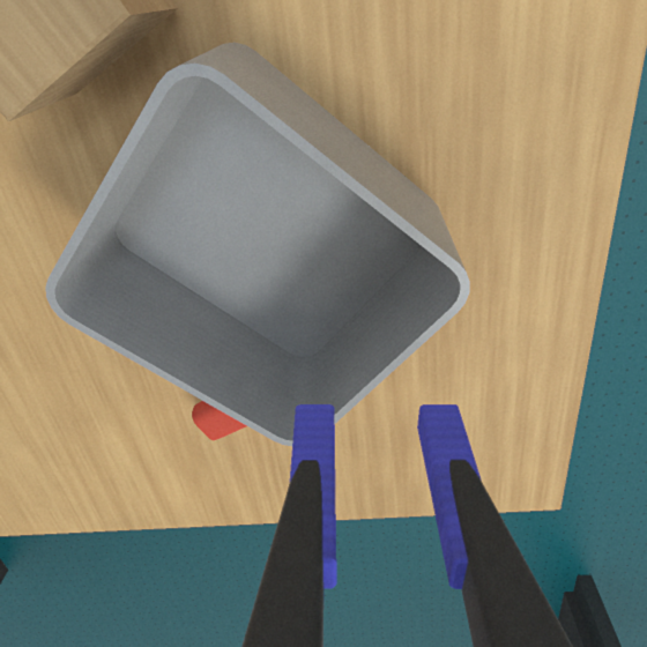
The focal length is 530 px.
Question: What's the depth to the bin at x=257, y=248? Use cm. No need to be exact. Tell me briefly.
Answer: Approximately 27 cm.

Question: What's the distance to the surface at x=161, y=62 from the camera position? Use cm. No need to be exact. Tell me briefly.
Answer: Looks like 23 cm.

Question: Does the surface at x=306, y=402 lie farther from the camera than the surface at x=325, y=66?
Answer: Yes

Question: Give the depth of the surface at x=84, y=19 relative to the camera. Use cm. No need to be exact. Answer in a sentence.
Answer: Its depth is about 17 cm.

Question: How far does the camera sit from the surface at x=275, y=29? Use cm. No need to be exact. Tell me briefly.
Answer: Roughly 22 cm.

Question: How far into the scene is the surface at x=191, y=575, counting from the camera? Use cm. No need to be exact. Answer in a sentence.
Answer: I'd estimate 202 cm.

